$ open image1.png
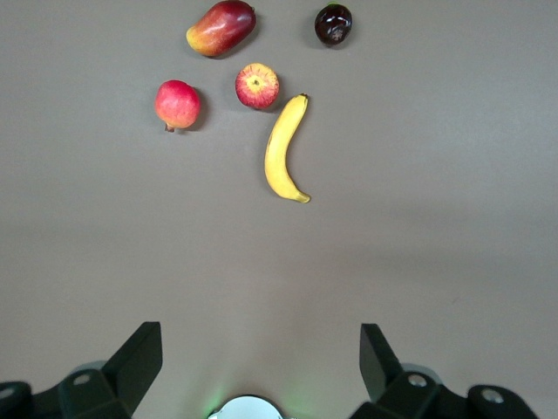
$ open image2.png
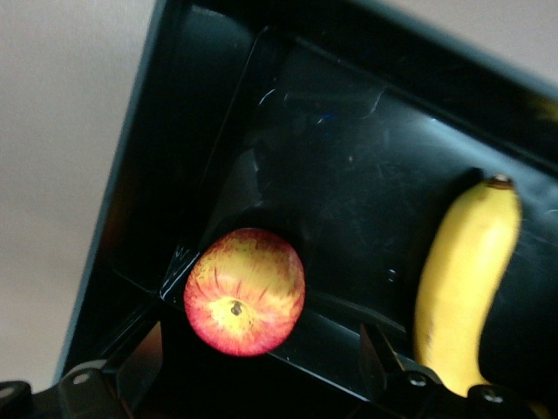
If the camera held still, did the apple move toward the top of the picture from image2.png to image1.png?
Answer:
yes
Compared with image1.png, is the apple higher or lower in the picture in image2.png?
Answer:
lower
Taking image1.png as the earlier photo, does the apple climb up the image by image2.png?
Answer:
no
